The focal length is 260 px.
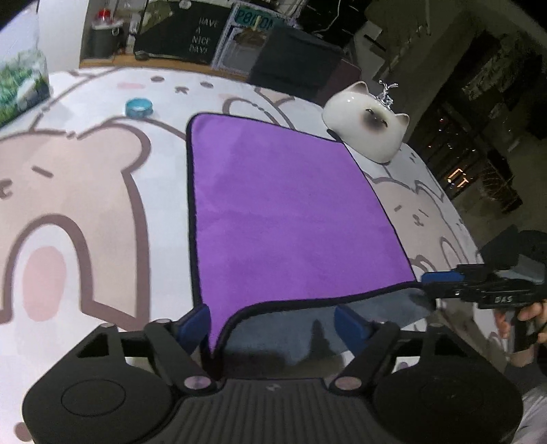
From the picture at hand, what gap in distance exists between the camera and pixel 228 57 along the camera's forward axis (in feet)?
4.861

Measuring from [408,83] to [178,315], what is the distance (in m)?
3.352

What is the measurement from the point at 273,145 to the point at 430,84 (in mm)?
3031

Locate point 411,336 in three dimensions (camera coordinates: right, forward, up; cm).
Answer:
(5.2, 8.2, -3.3)

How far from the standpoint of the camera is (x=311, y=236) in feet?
0.893

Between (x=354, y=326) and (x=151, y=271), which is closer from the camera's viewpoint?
(x=354, y=326)

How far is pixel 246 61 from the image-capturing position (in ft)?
5.057

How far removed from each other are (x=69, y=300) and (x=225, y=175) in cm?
19.7

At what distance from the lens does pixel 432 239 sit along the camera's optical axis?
421 mm

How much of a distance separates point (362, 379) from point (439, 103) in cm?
331.9

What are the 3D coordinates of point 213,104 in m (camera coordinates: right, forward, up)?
(-0.092, 0.342, 0.225)

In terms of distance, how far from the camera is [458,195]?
207.0 cm

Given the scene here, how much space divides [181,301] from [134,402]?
14.1 cm

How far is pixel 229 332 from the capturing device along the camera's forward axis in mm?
159

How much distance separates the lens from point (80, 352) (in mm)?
67

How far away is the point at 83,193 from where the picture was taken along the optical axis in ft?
0.611

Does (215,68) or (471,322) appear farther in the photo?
(215,68)

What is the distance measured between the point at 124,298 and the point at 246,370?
0.336 feet

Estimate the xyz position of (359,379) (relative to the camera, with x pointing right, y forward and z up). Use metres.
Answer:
(0.024, 0.061, -0.035)

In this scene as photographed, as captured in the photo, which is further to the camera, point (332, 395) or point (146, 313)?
point (146, 313)

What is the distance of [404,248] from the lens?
356mm

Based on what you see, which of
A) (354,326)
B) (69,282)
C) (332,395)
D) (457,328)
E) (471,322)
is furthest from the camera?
(471,322)

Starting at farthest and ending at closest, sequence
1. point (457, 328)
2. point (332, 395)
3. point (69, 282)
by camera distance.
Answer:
point (457, 328) → point (69, 282) → point (332, 395)
